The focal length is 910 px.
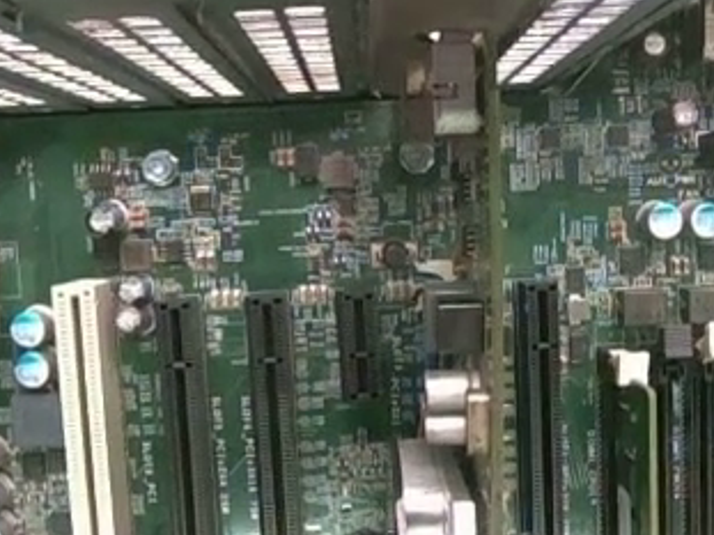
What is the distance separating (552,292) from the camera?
0.203 meters

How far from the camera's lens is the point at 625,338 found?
210mm

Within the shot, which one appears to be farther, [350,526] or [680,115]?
[350,526]

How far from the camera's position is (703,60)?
19.3 centimetres

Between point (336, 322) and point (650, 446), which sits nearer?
point (650, 446)

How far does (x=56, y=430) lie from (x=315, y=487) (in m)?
0.061

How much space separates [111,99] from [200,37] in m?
0.069

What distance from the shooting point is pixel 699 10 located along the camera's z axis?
193 mm

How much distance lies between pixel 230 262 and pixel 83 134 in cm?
4.4

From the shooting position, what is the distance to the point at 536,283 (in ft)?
0.666

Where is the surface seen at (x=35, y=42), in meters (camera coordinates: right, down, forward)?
(-0.043, -0.030, 0.125)

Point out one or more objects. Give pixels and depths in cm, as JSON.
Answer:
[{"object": "motherboard", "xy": [290, 226], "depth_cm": 21.0}]

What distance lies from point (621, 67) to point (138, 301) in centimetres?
12.2

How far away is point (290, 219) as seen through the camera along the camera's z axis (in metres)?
0.210

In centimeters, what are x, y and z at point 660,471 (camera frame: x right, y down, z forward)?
(7.3, 4.9, 21.1)

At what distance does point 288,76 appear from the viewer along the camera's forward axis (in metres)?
0.173

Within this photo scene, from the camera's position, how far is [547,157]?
0.208 m
